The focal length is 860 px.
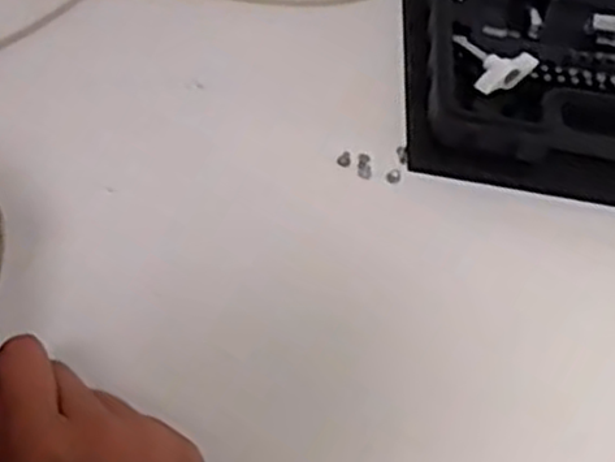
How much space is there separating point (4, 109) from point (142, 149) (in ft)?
0.265

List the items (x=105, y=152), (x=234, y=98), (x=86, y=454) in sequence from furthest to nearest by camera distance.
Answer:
(x=234, y=98) → (x=105, y=152) → (x=86, y=454)

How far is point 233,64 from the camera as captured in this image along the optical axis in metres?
0.527

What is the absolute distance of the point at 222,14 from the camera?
21.91 inches

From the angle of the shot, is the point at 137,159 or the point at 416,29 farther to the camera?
the point at 416,29

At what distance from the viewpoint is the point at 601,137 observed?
49.7cm

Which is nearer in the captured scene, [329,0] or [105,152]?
[105,152]

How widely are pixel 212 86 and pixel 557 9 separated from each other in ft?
0.743

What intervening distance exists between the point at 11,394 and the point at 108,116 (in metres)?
0.224

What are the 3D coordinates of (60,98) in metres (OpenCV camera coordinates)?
(-0.139, -0.075, 0.473)

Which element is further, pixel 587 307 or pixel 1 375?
pixel 587 307

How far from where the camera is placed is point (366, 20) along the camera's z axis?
58.1 cm

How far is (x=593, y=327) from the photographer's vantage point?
55.6 centimetres

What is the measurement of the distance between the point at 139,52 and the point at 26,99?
76mm

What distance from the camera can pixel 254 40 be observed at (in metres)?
0.546

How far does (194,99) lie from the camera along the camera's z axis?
19.73 inches

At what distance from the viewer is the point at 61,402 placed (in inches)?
11.51

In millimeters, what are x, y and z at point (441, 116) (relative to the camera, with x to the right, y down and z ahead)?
(71, -62, 491)

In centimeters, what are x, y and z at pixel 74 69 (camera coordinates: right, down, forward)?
(-13.5, -9.4, 48.7)

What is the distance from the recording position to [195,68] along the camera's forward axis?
0.514 m

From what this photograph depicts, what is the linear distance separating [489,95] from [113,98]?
210 millimetres

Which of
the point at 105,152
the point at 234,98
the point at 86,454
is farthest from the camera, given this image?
the point at 234,98
